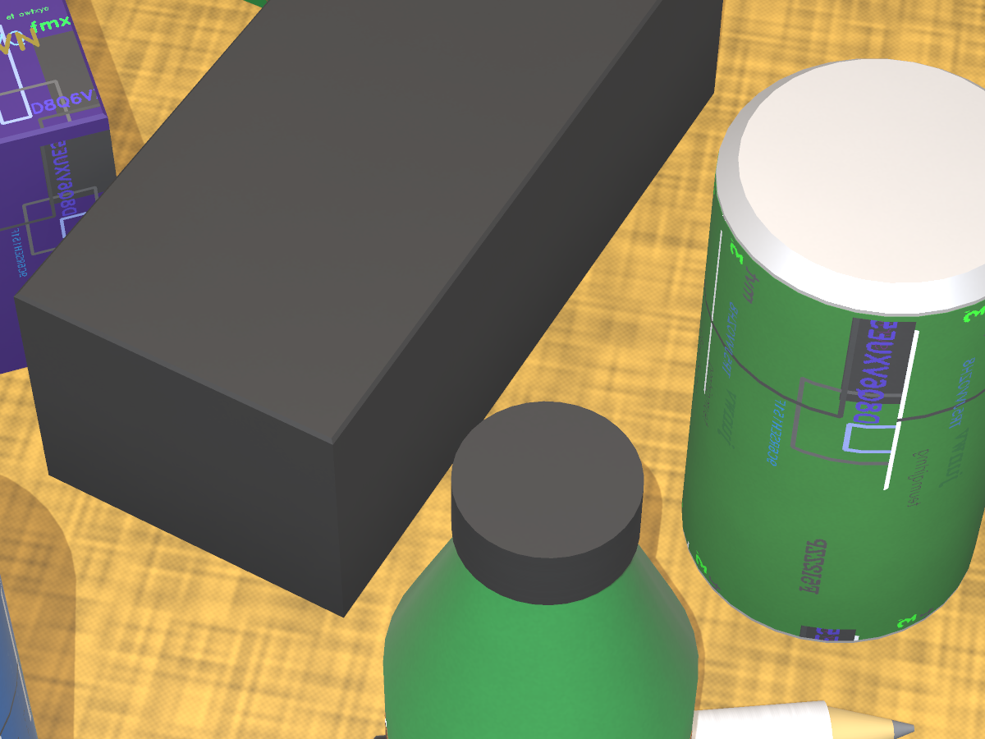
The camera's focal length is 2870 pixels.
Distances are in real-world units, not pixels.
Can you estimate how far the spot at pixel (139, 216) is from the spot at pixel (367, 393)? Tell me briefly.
Roughly 2.7 inches in a straight line.
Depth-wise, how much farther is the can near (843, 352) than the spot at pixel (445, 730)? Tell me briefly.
The can near (843, 352) is 3.0 inches farther back.
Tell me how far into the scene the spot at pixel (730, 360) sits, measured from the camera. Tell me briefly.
22.6 inches.
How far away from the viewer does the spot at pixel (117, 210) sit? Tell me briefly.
The camera is 24.4 inches from the spot at pixel (117, 210).
